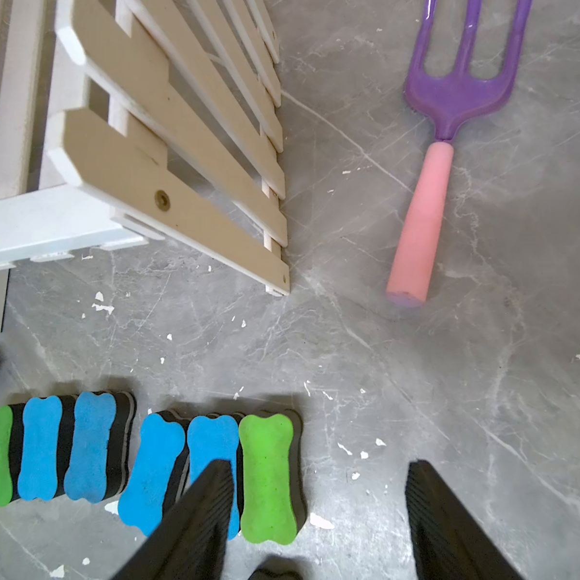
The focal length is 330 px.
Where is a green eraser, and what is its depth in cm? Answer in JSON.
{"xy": [269, 520], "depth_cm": 20.0}
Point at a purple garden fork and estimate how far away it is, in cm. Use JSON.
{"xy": [456, 97], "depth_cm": 22.7}
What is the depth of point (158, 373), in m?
0.260
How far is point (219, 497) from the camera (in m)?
0.085
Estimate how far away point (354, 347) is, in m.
0.226
